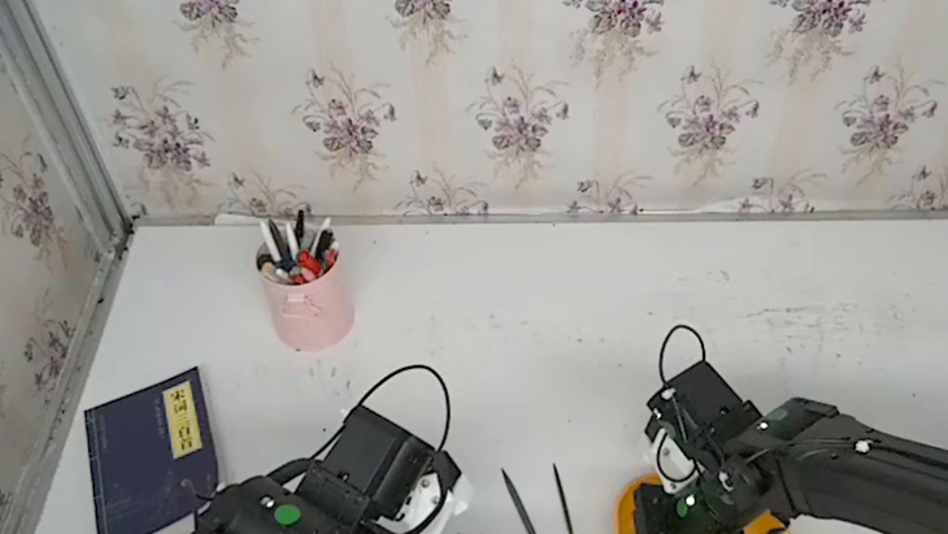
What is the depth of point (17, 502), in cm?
102.8
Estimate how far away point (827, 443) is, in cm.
64.5
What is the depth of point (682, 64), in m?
1.12
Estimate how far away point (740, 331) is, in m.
1.12
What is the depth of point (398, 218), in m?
1.26
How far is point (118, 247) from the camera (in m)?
1.24
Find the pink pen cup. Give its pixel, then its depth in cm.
(316, 313), 103.5 cm
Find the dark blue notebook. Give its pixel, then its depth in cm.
(151, 446), 100.3 cm
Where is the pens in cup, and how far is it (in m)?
(292, 255), 1.068 m
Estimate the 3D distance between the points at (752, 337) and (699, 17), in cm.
37.2
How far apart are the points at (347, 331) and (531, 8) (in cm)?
42.5
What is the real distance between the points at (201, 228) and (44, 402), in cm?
29.1
